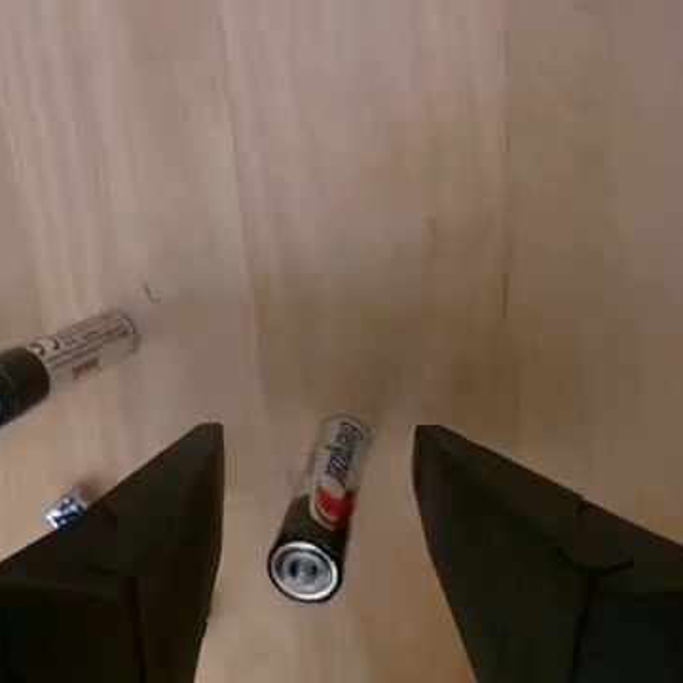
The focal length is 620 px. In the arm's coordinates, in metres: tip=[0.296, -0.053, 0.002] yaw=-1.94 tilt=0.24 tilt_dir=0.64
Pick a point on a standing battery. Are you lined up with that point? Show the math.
Standing battery: pixel (317, 513)
Where the gripper would land: (331, 455)
Offset right in the picture ~ 0.001 m
Offset up in the picture ~ 0.001 m
Picture right, in the arm's axes = (cos(yaw), sin(yaw)) = (cos(-1.94), sin(-1.94)) = (-0.361, -0.933)
Picture up, in the arm's axes = (-sin(yaw), cos(yaw)) = (0.933, -0.361)
Move = offset right * picture right + offset up * picture up = 0.001 * (-0.361, -0.933) + 0.001 * (0.933, -0.361) = (0.001, -0.001) m
Target = tip + move = (0.296, -0.053) + (0.001, -0.001) = (0.297, -0.054) m
Length of the move = sqrt(0.001**2 + (-0.001)**2) = 0.001 m
Lined up (within 0.02 m)? 0.001 < 0.02, so yes
